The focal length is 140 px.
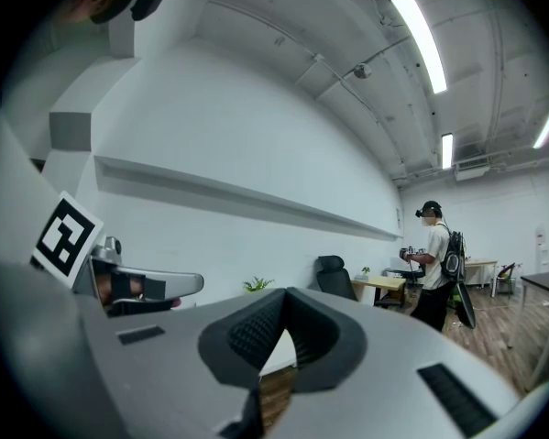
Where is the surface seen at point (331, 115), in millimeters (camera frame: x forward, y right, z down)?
(1670, 823, -1557)

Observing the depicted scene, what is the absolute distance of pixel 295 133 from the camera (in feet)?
3.884

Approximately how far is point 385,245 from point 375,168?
172.5cm

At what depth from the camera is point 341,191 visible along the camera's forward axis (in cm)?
145.2

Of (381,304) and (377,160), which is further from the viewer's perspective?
(377,160)

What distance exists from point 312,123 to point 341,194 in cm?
90.3

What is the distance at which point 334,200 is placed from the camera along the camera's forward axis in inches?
52.68

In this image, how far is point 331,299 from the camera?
84 mm

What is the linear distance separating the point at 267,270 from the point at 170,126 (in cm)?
117.1

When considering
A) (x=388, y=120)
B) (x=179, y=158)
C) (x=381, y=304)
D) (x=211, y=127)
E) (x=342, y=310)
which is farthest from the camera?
(x=388, y=120)

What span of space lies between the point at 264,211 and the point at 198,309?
102.0 centimetres

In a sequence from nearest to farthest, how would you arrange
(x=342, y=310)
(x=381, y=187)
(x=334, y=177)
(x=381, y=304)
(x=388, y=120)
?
1. (x=342, y=310)
2. (x=381, y=304)
3. (x=334, y=177)
4. (x=388, y=120)
5. (x=381, y=187)

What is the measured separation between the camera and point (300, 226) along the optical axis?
1.258 m

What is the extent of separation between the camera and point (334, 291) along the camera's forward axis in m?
1.073

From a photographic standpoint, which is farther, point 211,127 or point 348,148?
point 348,148

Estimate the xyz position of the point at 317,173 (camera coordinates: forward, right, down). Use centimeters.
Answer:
(126.1, 41.5, -44.8)

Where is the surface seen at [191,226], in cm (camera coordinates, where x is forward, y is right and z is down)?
(79.8, -52.0, 4.5)

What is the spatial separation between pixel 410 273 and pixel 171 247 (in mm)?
3729

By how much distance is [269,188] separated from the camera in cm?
94.1

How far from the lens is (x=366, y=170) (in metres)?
2.013

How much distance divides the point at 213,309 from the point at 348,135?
8.617 feet

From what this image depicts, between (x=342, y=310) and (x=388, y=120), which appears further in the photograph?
(x=388, y=120)

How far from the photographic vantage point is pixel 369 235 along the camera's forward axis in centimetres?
208.5
